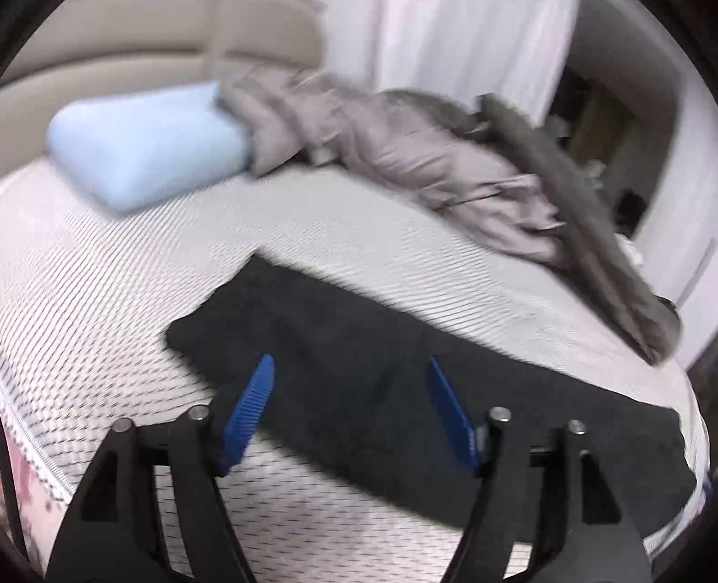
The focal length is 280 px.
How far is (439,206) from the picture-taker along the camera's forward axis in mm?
640

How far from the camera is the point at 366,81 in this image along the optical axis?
1.500 meters

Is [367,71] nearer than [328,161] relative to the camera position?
No

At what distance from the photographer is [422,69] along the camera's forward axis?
135.4 centimetres

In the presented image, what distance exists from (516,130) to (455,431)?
0.998 meters

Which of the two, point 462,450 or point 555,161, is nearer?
point 462,450

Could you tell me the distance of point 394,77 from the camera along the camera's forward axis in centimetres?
143.0

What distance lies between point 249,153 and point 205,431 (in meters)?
0.578

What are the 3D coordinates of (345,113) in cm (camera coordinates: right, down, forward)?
(-3.4, -47.9, 65.1)

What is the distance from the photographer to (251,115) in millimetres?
487

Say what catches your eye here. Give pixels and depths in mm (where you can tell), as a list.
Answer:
- white patterned mattress (105, 293)
- dark grey cushion (600, 243)
- rumpled grey blanket (394, 151): 642 mm
- light blue pillow (146, 142)

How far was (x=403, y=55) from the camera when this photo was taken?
132.3cm

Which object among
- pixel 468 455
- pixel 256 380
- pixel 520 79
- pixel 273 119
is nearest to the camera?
pixel 468 455

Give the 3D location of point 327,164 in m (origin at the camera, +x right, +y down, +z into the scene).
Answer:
(-0.080, -0.327, 0.672)

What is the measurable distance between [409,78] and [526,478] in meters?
1.980

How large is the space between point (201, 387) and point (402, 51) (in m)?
2.011

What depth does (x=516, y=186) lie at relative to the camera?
1.938 feet

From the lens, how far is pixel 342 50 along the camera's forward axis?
4.658 feet
